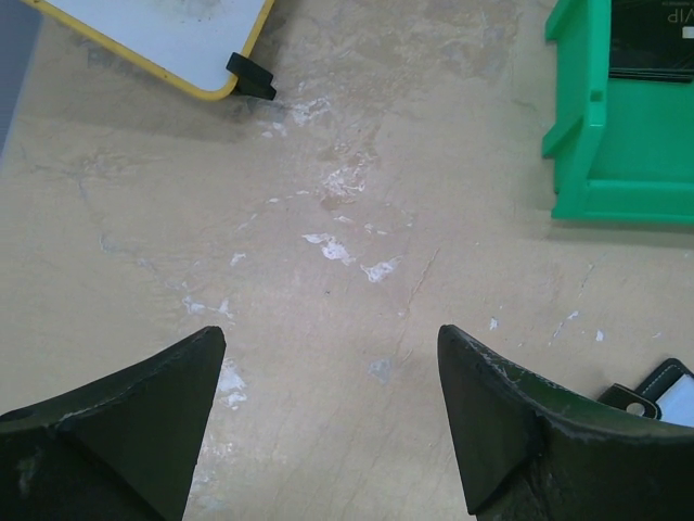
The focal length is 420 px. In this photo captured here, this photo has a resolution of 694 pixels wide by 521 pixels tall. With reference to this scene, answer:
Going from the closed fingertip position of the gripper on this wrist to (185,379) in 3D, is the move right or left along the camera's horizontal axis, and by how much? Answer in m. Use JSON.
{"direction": "left", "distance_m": 0.036}

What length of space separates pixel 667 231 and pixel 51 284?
0.461 m

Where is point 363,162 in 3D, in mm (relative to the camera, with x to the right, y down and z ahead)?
(9, -76, 317)

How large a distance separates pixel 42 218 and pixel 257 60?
216 millimetres

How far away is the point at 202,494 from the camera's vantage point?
30.0 centimetres

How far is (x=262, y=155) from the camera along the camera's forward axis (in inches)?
12.82

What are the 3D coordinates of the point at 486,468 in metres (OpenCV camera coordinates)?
(0.031, 0.047, 0.097)

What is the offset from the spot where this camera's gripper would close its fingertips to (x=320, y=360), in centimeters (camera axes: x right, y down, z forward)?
(-1.5, 4.4, 15.5)

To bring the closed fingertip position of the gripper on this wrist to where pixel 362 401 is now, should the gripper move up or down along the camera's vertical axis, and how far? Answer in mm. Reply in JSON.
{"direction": "down", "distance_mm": 71}

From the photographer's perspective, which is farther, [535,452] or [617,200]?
[617,200]

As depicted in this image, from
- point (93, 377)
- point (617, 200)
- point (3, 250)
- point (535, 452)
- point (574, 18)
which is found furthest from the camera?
point (3, 250)

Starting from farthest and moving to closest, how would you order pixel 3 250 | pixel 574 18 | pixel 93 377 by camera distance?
pixel 3 250 > pixel 93 377 > pixel 574 18

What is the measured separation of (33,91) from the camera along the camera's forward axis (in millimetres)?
354

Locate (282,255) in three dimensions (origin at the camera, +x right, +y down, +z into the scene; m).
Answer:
(-0.052, -0.006, 0.315)

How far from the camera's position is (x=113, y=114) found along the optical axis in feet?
1.126

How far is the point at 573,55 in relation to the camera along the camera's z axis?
27.8cm

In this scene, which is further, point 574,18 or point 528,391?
point 574,18

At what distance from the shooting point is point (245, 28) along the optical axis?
298 mm

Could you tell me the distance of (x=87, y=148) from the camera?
1.123 feet

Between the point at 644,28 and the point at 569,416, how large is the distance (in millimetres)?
342

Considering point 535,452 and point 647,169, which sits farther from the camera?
point 647,169

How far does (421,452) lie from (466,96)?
0.851 ft

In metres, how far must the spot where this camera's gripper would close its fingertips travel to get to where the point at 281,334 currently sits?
0.167

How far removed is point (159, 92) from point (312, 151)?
0.139 m

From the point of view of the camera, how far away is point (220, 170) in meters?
0.328

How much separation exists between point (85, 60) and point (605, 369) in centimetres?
47.1

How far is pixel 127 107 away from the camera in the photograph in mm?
343
